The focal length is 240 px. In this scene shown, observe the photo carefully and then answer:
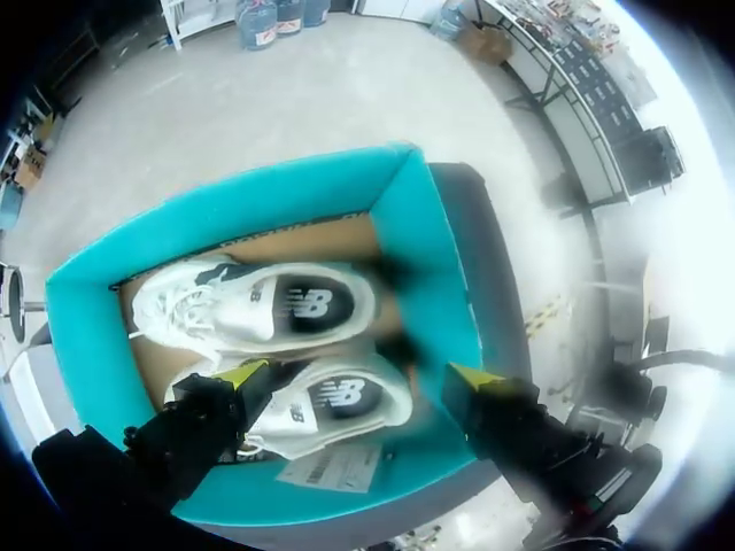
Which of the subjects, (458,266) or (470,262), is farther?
(470,262)

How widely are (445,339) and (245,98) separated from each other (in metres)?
1.575

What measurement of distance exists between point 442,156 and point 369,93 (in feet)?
2.005

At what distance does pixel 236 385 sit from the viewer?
0.074 meters

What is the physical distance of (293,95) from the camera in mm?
1092

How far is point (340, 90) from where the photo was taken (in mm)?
1158

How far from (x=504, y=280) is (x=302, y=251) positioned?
32.6cm

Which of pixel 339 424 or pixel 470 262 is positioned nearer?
pixel 339 424

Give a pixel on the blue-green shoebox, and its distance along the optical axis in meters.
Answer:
(423, 229), 0.196 meters

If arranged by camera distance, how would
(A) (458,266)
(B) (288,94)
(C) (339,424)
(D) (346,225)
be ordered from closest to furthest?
(A) (458,266) < (C) (339,424) < (D) (346,225) < (B) (288,94)

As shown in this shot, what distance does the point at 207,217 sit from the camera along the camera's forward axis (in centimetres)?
16.8

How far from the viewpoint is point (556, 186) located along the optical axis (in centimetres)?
149.8

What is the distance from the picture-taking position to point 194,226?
0.174m

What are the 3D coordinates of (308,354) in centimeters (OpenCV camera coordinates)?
(-4.9, 7.4, 22.0)

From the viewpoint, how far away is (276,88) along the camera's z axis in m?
1.071

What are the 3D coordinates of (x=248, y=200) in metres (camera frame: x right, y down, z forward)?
(-0.086, -0.059, 0.168)

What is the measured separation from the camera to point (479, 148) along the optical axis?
1332 millimetres

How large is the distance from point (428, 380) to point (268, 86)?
5.376 feet
